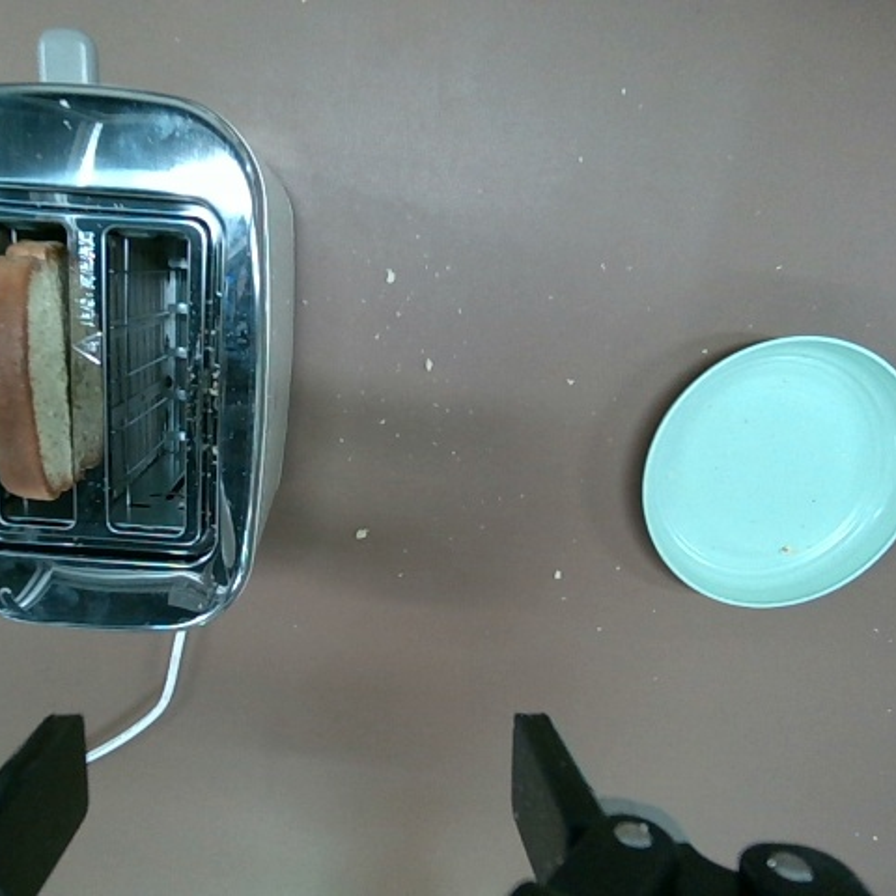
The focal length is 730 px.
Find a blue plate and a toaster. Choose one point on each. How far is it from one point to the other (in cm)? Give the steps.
Blue plate: at (786, 462), depth ≈ 51.6 cm
Toaster: at (168, 215), depth ≈ 30.3 cm
Offset across the image ≈ 40.4 cm
Depth offset = 51.6 - 30.3 = 21.3 cm
Distance = √(offset across the image² + depth offset²) = √(40.4² + 21.3²) = 45.7 cm
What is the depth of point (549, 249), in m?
0.483
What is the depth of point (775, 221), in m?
0.479
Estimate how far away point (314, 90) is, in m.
0.456
